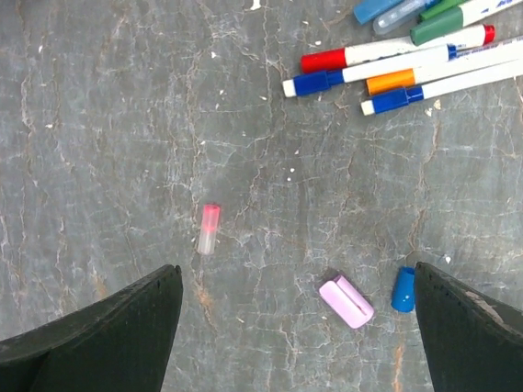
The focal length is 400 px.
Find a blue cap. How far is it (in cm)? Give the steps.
Position in the image: (403, 289)
Edges: (403, 266), (403, 312)
Apparent span = 312 - 266 = 46 px
True span ≈ 3.4 cm
Distance = focal length × true span / apparent span = 400 × 3.4 / 46 = 29.6 cm
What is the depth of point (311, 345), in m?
0.331
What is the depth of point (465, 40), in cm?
24.4
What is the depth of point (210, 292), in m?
0.336
